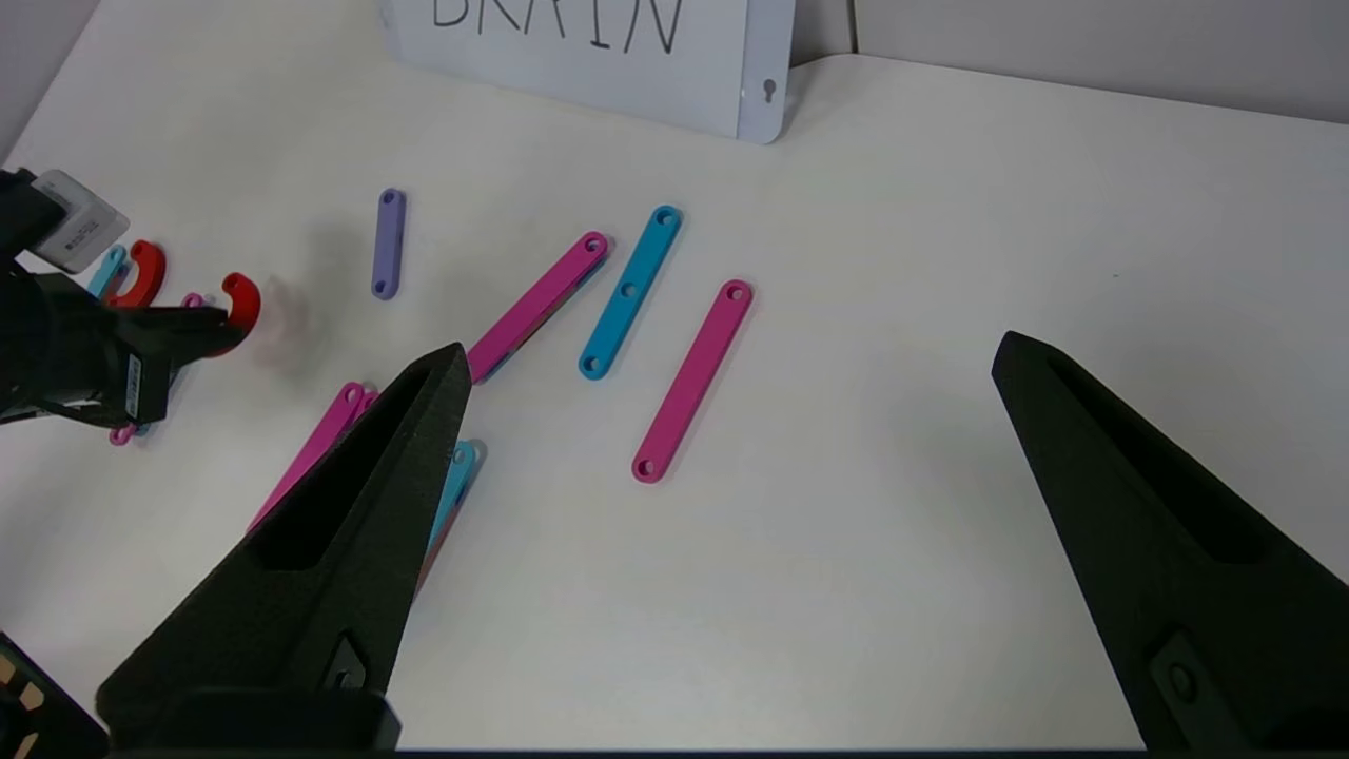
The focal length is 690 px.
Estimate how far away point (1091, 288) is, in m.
0.35
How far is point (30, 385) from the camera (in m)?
0.35
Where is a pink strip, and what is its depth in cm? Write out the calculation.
Location: (728, 312)
Endpoints: (642, 481), (743, 281)
Size in the image = sqrt((743 - 642)^2 + (481 - 281)^2) = 224 px
Actual size ≈ 13.0 cm
Depth = focal length * actual size / size in the image = 690 * 13.0 / 224 = 40.0 cm
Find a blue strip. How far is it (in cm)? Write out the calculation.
Location: (662, 228)
Endpoints: (587, 377), (672, 207)
Size in the image = sqrt((672 - 587)^2 + (377 - 207)^2) = 190 px
Actual size ≈ 12.0 cm
Depth = focal length * actual size / size in the image = 690 * 12.0 / 190 = 43.6 cm
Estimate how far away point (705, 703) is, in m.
0.35
